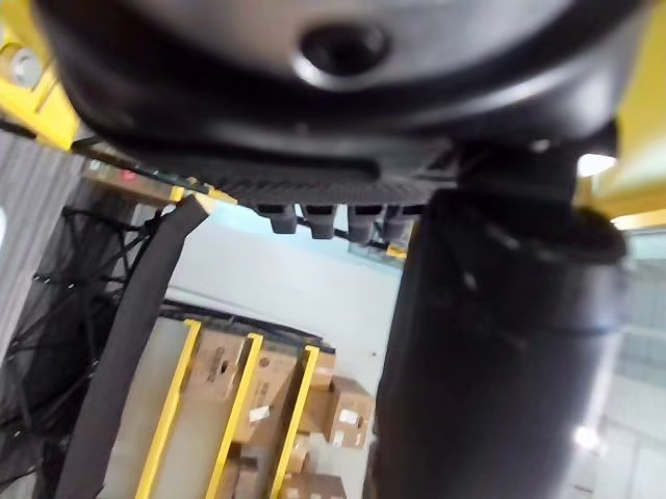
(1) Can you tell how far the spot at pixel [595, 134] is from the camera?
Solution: Depth: 47 mm.
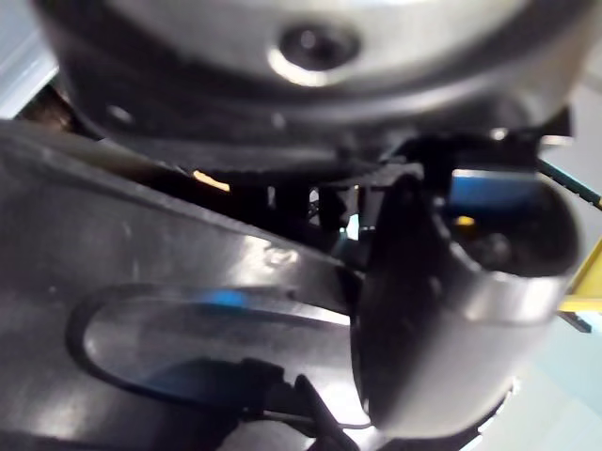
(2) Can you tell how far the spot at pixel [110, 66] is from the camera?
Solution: Depth: 45 mm.
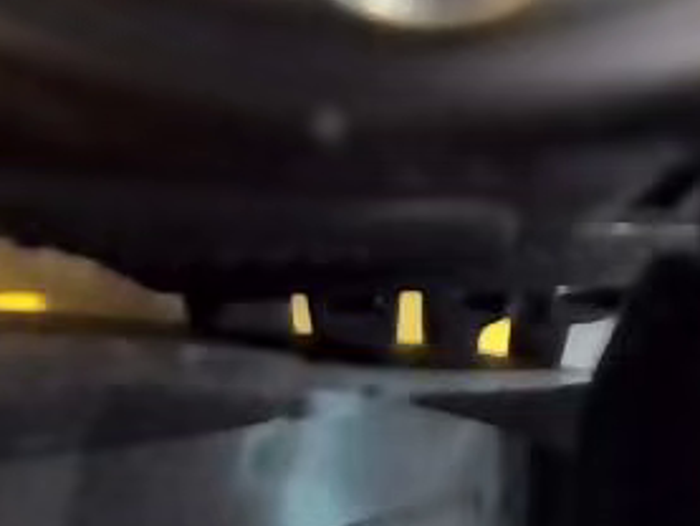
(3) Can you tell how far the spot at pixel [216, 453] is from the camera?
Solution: Depth: 106 mm.
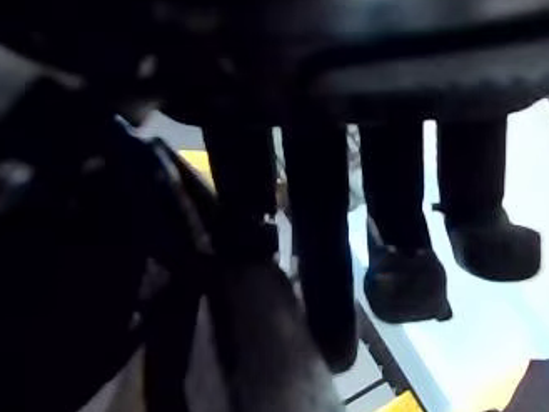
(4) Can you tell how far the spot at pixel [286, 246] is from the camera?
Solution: Depth: 96 mm.
